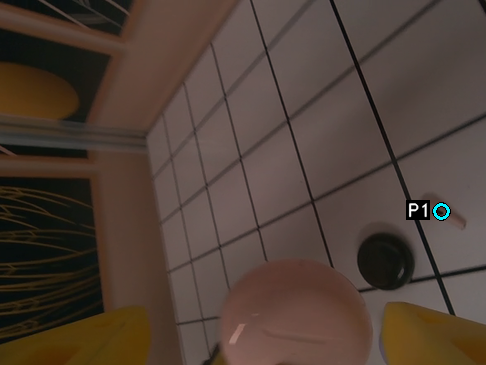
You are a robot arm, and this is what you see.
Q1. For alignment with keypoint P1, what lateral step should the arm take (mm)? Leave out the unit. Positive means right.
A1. 134

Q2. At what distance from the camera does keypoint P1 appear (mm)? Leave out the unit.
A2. 243

